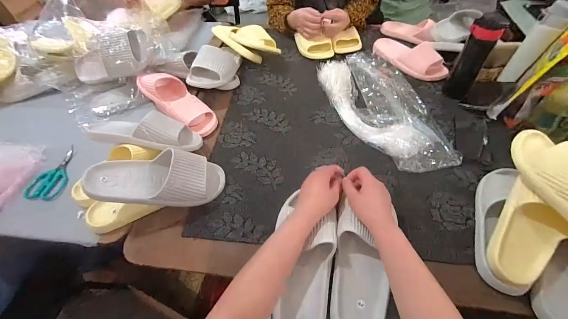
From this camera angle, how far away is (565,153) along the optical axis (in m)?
0.47

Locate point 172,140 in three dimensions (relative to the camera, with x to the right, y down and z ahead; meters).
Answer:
(-0.246, -0.043, 0.606)

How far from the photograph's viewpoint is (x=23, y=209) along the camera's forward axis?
0.74 m

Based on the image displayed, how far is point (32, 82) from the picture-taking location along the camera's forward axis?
2.765 feet

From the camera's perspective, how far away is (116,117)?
31.92 inches

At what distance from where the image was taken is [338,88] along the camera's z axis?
0.79m

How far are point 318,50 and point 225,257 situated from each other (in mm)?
726

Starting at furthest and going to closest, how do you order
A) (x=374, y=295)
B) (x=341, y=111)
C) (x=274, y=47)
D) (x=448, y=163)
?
(x=274, y=47) → (x=341, y=111) → (x=448, y=163) → (x=374, y=295)

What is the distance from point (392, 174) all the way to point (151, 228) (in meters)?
0.54

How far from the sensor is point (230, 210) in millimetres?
582

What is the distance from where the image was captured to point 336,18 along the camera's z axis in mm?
906

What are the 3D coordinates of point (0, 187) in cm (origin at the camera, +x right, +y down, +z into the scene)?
(-65.9, 6.6, 63.5)

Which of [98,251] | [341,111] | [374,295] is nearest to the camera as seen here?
[374,295]

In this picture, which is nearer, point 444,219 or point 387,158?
point 444,219

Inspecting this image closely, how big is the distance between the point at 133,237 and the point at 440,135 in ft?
2.43

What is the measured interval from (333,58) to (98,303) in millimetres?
1214

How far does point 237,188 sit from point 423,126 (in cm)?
50.5

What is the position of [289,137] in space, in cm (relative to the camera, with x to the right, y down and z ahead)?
(1.5, -5.9, 71.9)

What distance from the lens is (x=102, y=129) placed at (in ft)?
2.15

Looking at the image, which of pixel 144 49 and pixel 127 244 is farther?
pixel 144 49

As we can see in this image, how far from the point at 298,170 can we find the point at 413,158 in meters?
0.27

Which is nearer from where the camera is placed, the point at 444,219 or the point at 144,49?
the point at 444,219

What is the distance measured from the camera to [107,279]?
1.10 metres
